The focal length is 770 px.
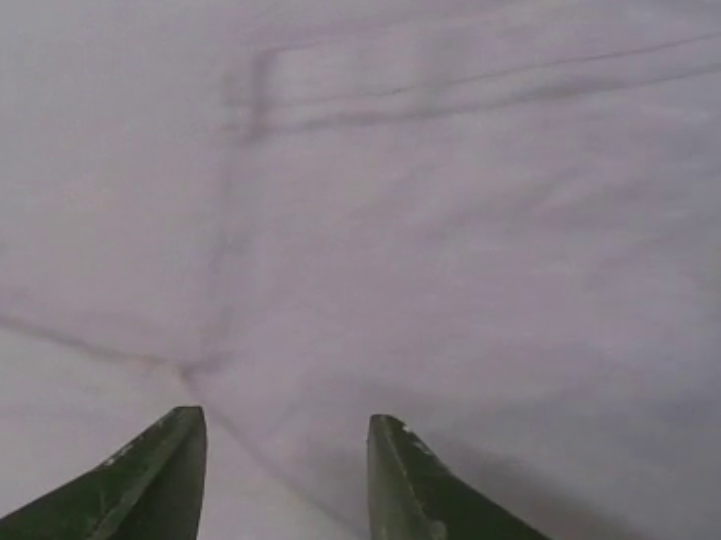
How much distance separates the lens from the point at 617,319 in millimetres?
166

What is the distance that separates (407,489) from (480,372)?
8.2cm

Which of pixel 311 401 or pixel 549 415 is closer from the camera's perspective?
pixel 549 415

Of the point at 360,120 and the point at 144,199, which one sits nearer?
the point at 360,120

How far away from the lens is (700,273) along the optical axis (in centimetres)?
15.9

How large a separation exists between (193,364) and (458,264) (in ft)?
0.283

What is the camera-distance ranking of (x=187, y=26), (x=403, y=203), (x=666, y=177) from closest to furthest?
(x=666, y=177)
(x=403, y=203)
(x=187, y=26)

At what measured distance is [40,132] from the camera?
0.817 feet

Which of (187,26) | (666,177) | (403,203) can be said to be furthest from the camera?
(187,26)

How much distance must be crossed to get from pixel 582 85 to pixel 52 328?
0.179m

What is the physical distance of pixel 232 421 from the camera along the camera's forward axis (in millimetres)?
215

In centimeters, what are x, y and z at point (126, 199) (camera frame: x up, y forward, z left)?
(2.1, 23.2, 7.1)

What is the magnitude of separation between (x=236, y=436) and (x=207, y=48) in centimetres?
10.8

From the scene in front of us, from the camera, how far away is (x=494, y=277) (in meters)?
0.179

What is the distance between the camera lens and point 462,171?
0.182 m

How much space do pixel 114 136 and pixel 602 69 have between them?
0.462 ft

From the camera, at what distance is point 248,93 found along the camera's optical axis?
209mm

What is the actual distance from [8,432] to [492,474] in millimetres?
178

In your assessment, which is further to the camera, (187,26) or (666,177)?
(187,26)

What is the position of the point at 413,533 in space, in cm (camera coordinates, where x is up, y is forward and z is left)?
(-3.0, 8.7, -0.6)

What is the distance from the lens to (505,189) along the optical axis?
0.581 ft

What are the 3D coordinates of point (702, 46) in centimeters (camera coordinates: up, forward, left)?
(4.3, 15.8, -6.6)

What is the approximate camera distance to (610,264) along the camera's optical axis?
167 millimetres
